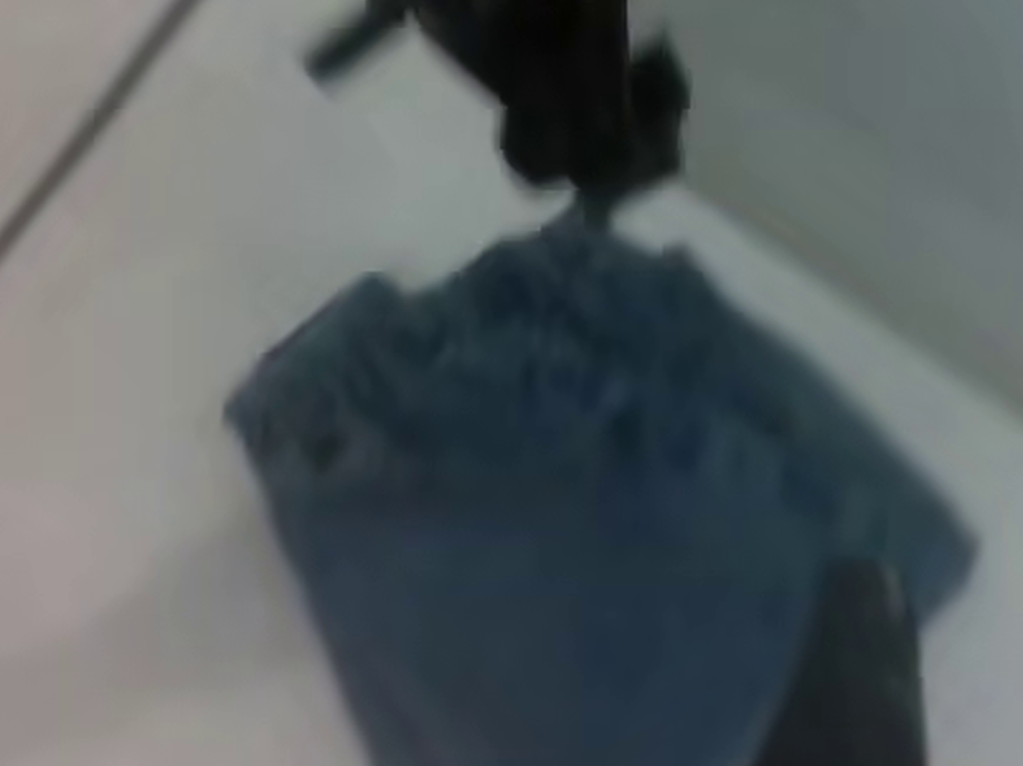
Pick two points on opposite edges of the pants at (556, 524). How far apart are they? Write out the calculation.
True size ≈ 22.7 cm
Endpoints: (353, 714), (764, 330)
Size in pixels = sqrt((764 - 353)^2 + (714 - 330)^2) = 562 px
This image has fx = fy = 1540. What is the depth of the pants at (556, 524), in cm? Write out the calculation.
Distance = focal length * true size / size in pixels = 1540 * 22.7 / 562 = 62.2 cm
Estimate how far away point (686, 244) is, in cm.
73.9
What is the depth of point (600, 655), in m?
0.569
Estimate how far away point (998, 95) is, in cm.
68.8
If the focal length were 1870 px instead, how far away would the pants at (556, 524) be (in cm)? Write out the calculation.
Distance = focal length * true size / size in pixels = 1870 * 22.7 / 562 = 75.5 cm
